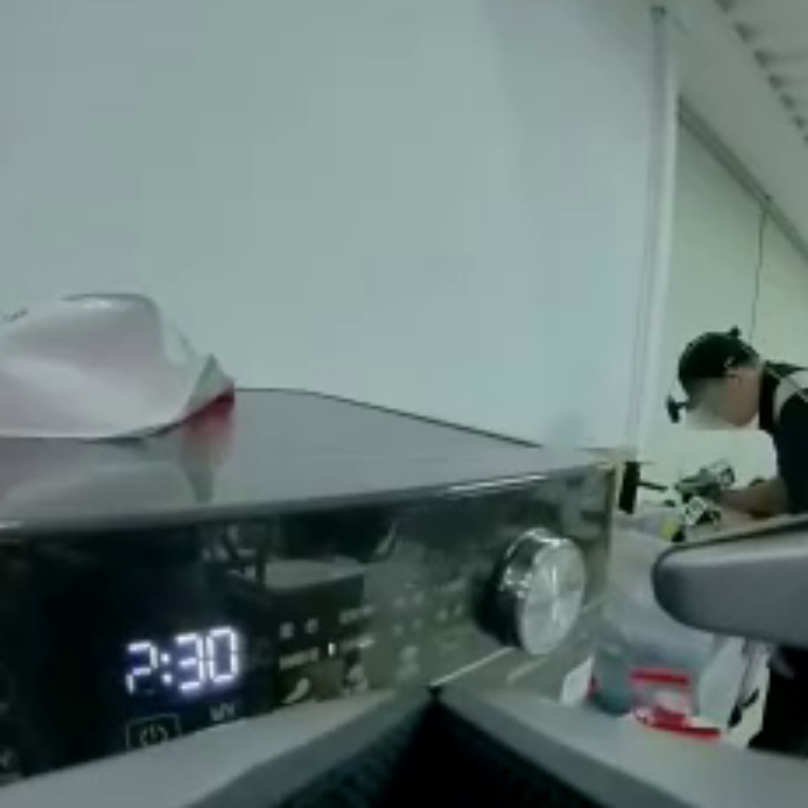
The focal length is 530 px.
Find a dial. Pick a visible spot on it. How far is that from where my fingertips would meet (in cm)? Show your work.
Where the fingertips would meet: at (459, 666), depth ≈ 11.0 cm
Dial: at (536, 585), depth ≈ 24.9 cm
Forward = object depth - fingertip depth = 24.9 - 11.0 = 13.9 cm
Right of the fingertips ≈ 4.7 cm
Down from the fingertips ≈ 2.6 cm
Distance = √(forward² + right² + down²) = √(13.9² + 4.7² + 2.6²) = 14.9 cm
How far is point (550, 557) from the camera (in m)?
0.257
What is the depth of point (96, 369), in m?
0.247
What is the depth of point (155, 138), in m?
0.753
